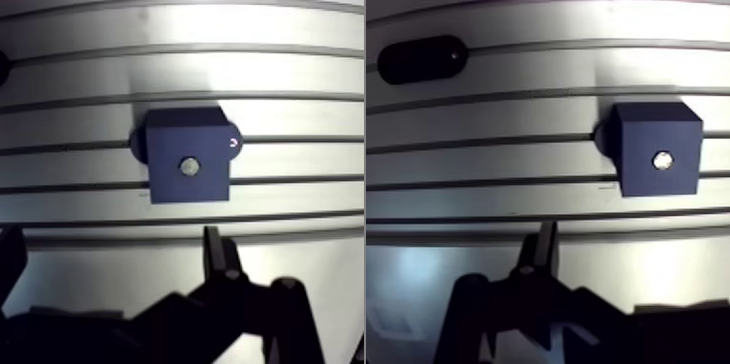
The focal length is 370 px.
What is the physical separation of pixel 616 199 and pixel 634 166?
0.103m

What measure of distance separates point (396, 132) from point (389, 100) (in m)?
0.039

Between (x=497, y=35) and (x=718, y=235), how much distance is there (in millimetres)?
351

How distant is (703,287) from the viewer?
0.470 meters

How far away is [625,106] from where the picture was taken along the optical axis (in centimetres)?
35.7

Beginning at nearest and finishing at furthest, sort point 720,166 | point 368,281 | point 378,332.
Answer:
point 720,166, point 368,281, point 378,332

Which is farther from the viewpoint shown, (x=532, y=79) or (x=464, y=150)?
(x=464, y=150)

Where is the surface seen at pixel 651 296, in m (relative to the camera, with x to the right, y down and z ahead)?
(0.142, 0.159, 0.482)

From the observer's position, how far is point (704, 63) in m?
0.347

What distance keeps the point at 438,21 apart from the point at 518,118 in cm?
13.6

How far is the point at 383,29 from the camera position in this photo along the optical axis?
1.160 feet

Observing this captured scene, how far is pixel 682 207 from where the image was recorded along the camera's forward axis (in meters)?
0.427

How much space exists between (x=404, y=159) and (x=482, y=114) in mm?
116

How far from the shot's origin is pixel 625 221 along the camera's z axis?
0.442m

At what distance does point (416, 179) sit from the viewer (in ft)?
1.420

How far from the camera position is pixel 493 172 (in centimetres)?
42.2

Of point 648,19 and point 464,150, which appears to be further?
point 464,150

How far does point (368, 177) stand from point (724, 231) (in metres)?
0.460

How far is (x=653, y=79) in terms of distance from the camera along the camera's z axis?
1.181ft

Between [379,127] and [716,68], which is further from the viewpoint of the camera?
[379,127]

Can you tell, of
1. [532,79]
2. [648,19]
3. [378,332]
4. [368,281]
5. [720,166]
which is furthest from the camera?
[378,332]

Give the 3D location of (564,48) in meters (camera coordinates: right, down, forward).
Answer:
(0.015, -0.133, 0.355)

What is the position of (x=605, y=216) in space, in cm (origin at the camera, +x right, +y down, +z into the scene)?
(6.9, 4.1, 44.3)
